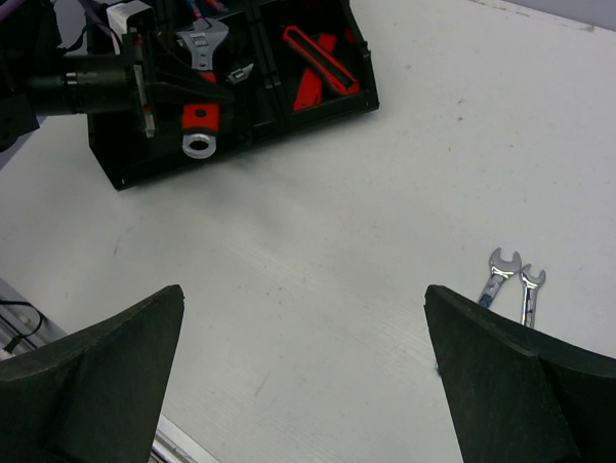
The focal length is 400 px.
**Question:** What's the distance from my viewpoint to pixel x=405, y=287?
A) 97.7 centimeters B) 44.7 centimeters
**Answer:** B) 44.7 centimeters

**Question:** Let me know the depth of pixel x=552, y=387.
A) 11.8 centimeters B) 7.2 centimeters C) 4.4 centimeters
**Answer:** B) 7.2 centimeters

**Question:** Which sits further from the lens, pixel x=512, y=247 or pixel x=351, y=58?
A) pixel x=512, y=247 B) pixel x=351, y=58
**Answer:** B) pixel x=351, y=58

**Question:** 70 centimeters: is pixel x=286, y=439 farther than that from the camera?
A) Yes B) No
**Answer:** B) No

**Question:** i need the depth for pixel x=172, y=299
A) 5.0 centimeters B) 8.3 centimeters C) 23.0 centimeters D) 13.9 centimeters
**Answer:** D) 13.9 centimeters

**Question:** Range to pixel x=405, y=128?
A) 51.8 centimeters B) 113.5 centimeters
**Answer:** A) 51.8 centimeters

